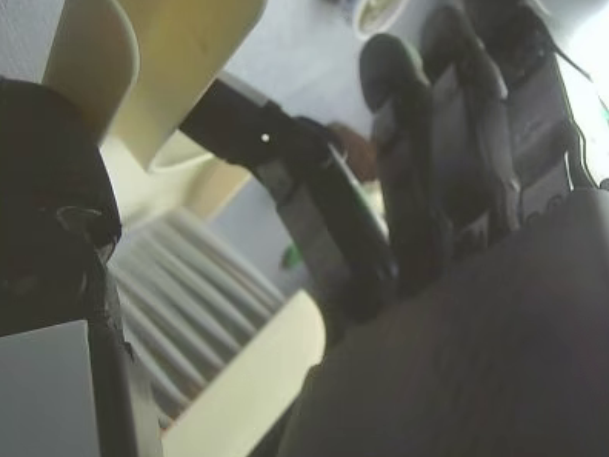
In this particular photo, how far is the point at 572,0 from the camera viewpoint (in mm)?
275

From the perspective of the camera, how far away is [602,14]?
10.56 inches

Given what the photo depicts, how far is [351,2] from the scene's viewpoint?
23.6cm

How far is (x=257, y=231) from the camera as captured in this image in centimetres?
40.7
